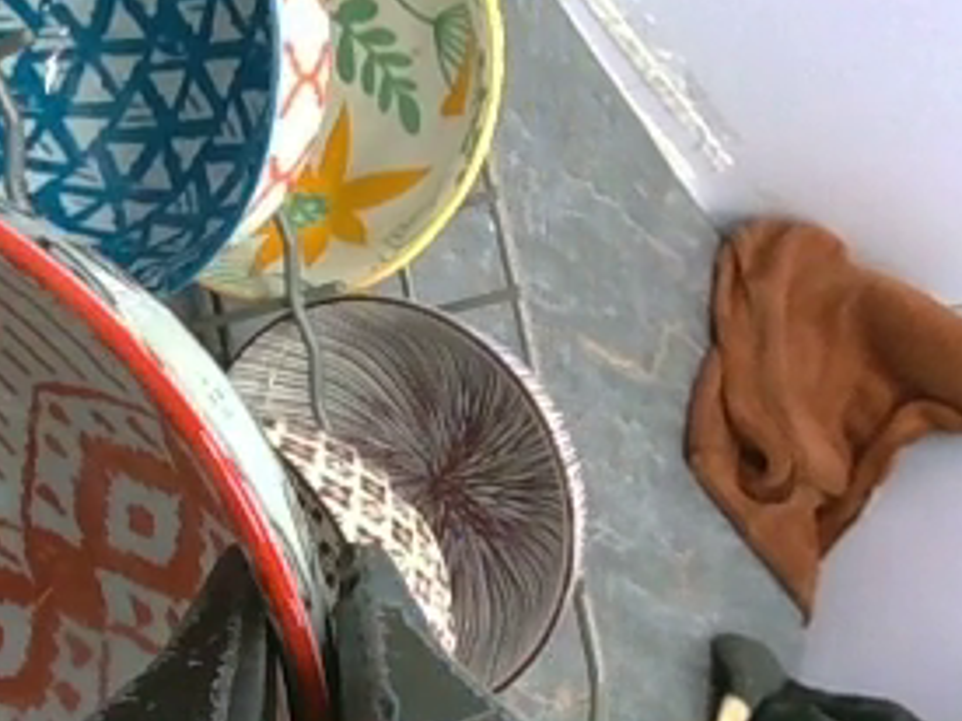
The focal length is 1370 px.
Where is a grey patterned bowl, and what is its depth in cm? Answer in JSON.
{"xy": [439, 411], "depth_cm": 37.0}
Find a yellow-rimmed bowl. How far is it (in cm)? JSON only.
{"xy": [414, 96], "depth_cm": 38.1}
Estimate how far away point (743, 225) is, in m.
0.817
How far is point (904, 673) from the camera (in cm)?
81.0
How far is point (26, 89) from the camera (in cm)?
35.3
